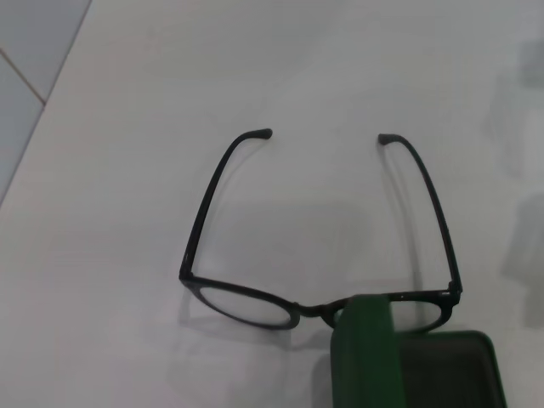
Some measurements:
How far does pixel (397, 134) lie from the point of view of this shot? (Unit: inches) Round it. 14
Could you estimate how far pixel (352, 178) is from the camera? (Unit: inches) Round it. 13
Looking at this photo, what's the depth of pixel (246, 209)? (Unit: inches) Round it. 14
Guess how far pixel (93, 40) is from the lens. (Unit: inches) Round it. 19
